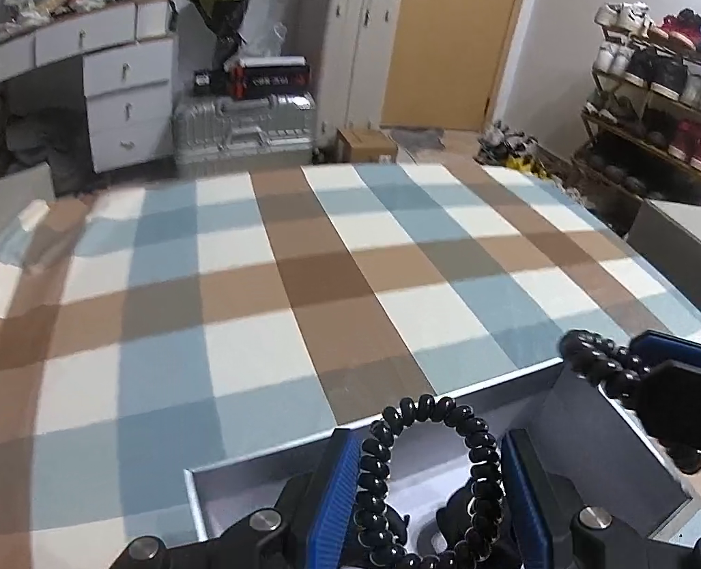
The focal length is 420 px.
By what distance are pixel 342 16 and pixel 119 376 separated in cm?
149.1

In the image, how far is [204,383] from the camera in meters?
0.240

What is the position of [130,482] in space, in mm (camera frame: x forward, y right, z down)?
(183, -122, 97)

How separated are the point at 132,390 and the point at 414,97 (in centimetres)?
224.9

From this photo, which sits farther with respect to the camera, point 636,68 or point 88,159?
point 88,159

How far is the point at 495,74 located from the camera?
7.098 ft

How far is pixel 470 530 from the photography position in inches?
3.81

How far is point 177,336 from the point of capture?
27.1 cm

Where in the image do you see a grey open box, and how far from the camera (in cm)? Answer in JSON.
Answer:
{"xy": [605, 437], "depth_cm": 16.4}

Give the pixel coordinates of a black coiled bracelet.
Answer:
(428,485)

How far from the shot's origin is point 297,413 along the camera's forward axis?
8.94 inches

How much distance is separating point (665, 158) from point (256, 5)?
1815 millimetres

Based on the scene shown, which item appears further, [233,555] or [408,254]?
[408,254]

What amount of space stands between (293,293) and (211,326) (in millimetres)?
66

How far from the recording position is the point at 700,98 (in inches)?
37.00

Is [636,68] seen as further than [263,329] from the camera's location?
Yes

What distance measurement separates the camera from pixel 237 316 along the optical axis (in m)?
0.289

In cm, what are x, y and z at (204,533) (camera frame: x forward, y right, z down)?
(11.4, -5.1, 7.7)

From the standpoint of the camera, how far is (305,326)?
285 mm
